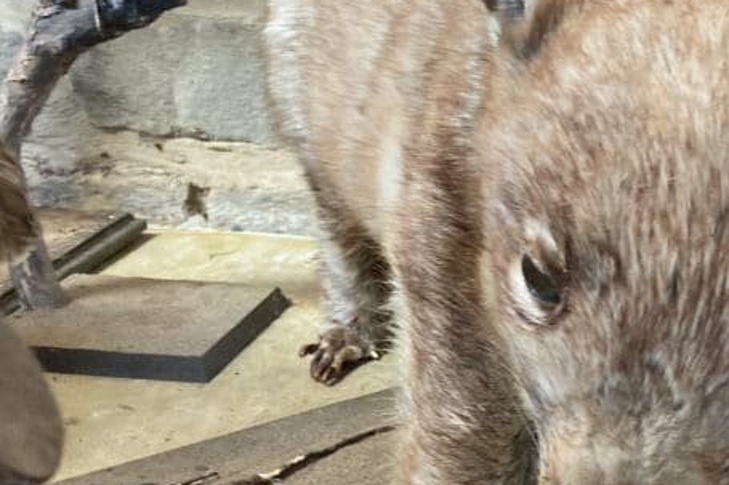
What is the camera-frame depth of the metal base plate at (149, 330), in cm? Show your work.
Opposite edges: (11, 318), (263, 332)
Actual size across the view ≈ 18.2 cm
Apparent size = √((263 − 11)² + (332 − 318)²) = 252 px
Focal length ≈ 1270 px
Distance from the camera = focal length × actual size ÷ apparent size = 1270 × 18.2 ÷ 252 = 91.7 cm
